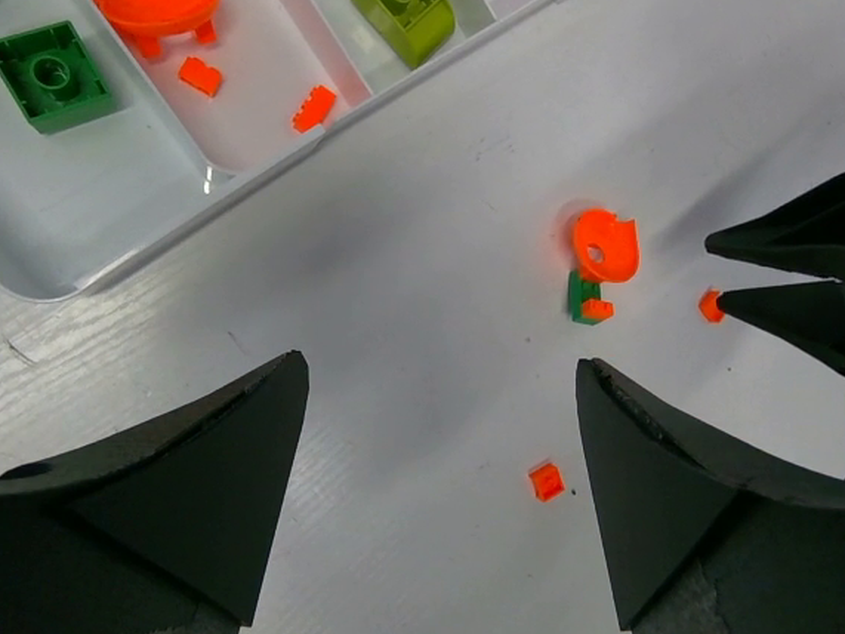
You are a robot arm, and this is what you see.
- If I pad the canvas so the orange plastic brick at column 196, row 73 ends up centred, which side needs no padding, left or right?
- Right.
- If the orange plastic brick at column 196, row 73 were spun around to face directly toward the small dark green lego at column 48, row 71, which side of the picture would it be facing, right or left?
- Left.
